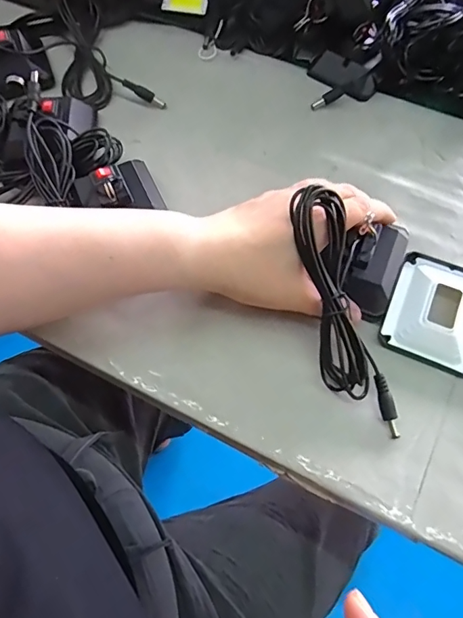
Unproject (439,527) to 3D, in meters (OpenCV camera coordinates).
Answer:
(0.122, 0.127, 0.272)

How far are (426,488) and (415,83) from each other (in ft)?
1.161

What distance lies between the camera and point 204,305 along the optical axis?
1.105 ft

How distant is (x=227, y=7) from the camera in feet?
1.474

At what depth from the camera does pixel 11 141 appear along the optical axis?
0.376 m

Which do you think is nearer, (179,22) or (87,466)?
(87,466)

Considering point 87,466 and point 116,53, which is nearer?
point 87,466

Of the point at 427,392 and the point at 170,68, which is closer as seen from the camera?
the point at 427,392

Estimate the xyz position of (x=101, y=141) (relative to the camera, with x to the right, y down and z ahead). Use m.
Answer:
(-0.103, -0.133, 0.370)

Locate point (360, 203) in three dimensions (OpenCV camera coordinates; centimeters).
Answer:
(8.6, -7.0, 31.2)

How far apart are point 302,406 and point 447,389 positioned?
0.321 ft

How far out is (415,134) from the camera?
0.412 m

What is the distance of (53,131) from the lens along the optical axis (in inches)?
14.07

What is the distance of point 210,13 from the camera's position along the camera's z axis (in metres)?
0.466

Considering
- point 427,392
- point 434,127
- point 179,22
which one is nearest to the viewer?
point 427,392

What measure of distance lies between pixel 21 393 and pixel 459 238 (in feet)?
1.335

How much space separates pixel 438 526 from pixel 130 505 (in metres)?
0.223

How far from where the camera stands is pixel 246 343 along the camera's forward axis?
326 mm

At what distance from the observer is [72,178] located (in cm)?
35.7

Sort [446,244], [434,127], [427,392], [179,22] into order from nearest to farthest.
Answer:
[427,392] → [446,244] → [434,127] → [179,22]

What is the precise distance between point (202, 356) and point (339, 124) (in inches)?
9.71

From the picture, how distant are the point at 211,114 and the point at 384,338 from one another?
25.4 cm

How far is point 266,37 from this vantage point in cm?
45.1
